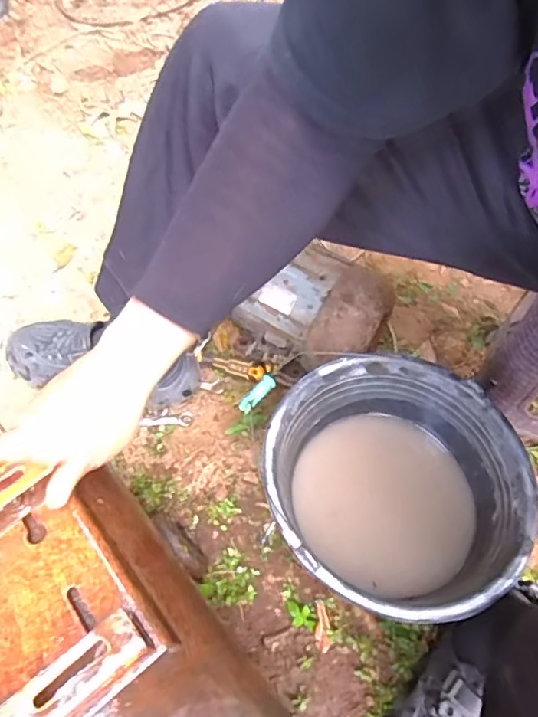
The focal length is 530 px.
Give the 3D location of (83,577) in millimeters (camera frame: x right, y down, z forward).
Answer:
(-143, 169, 409)

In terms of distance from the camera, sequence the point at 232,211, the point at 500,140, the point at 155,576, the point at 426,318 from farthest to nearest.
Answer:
the point at 426,318 → the point at 155,576 → the point at 500,140 → the point at 232,211

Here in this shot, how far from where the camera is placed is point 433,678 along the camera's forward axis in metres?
0.562

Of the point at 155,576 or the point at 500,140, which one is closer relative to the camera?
the point at 500,140

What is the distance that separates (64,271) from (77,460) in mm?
627

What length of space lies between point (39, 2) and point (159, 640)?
1625 mm

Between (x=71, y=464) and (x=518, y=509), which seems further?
(x=518, y=509)

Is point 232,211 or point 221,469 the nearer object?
point 232,211

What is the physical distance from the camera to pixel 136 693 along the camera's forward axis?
0.383 meters

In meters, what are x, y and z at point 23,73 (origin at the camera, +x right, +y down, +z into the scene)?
(-0.566, -0.656, 1.227)

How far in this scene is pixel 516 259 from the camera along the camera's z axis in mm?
493

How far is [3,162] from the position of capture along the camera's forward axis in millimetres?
1089

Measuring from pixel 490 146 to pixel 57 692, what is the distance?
48.1 cm

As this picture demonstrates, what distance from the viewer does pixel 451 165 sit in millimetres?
420

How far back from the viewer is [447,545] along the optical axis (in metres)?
0.623

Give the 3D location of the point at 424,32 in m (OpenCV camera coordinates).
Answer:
(0.075, -0.157, 0.257)

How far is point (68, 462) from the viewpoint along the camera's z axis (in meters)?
0.409

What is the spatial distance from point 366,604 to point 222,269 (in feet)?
1.092

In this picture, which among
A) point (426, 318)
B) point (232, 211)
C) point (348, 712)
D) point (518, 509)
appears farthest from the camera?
point (426, 318)

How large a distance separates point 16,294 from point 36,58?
68.8 centimetres

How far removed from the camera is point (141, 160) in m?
0.542

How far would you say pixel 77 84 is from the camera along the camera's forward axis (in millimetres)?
1208

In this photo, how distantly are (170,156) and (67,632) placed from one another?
1.366 ft
